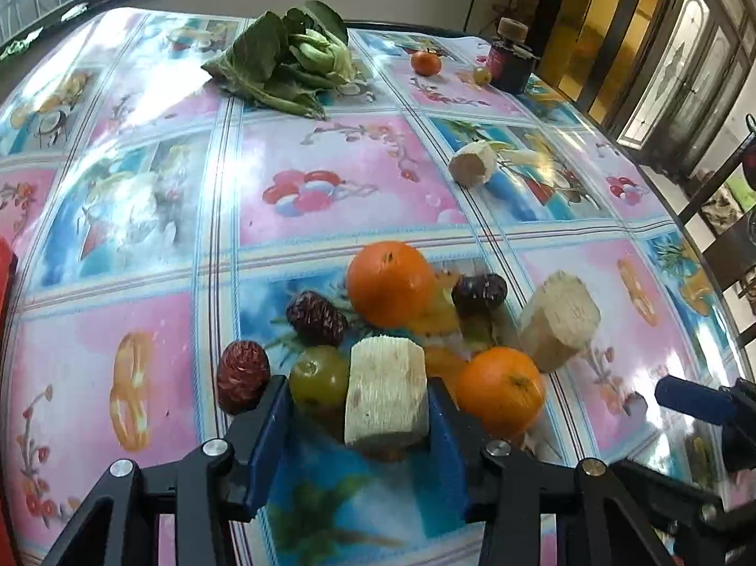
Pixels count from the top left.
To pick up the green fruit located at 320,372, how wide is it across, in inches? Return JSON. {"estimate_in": 0.9}
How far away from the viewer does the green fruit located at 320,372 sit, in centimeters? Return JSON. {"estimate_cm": 11.4}
